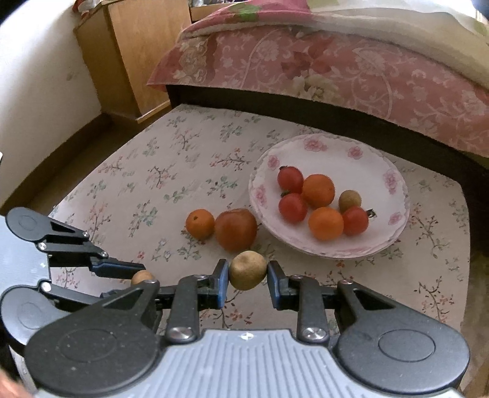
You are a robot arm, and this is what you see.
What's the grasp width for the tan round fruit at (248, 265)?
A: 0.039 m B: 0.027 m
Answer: B: 0.027 m
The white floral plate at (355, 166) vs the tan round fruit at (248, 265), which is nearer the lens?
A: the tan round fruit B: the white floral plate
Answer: A: the tan round fruit
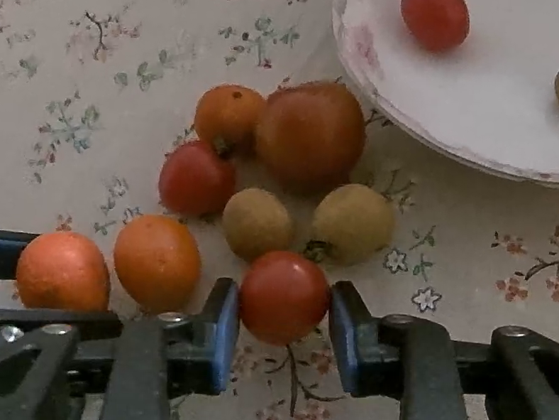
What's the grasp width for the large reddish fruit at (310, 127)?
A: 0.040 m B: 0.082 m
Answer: A: 0.040 m
